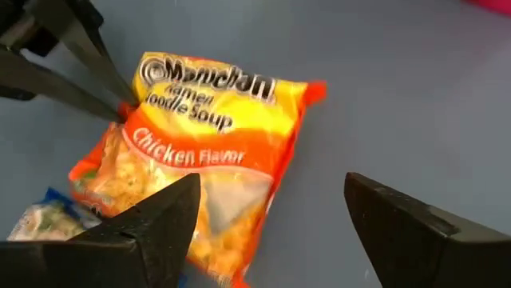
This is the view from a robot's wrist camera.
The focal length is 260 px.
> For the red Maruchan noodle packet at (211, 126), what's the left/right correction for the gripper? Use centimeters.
left by 3.3 centimetres
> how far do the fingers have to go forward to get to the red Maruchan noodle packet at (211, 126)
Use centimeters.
4.2 centimetres
